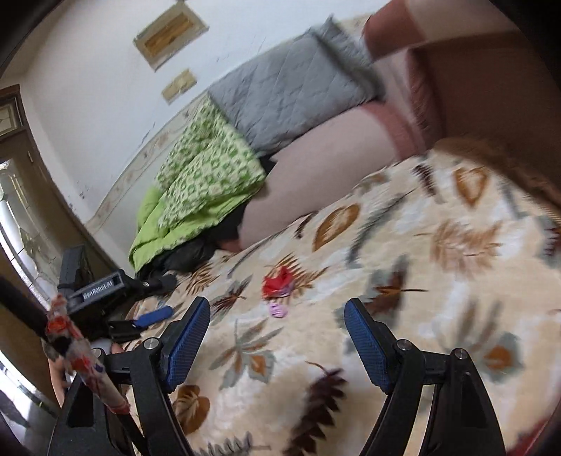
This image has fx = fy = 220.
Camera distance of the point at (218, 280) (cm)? 64.1 centimeters
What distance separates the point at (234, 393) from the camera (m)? 0.291 meters
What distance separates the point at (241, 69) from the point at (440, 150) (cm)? 73.2 centimeters
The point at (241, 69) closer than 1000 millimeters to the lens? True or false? True
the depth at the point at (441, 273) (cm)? 25.0 centimeters
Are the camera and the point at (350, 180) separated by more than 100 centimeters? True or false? False
